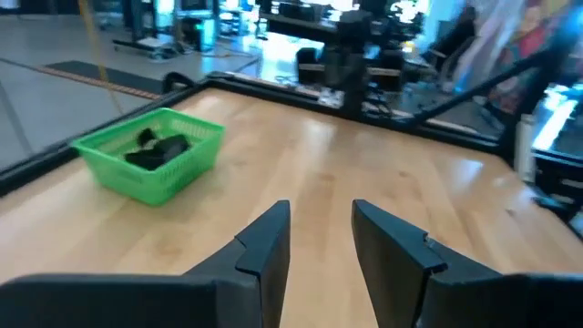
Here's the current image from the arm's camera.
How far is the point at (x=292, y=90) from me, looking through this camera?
Approximately 28.1 in.
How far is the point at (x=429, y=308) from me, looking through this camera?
Approximately 2.2 in.
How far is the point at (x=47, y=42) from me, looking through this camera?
Approximately 132.3 in.
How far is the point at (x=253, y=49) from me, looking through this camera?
Approximately 154.3 in.
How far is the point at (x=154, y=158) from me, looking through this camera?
Approximately 14.9 in.
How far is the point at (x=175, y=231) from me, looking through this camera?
Approximately 11.8 in.
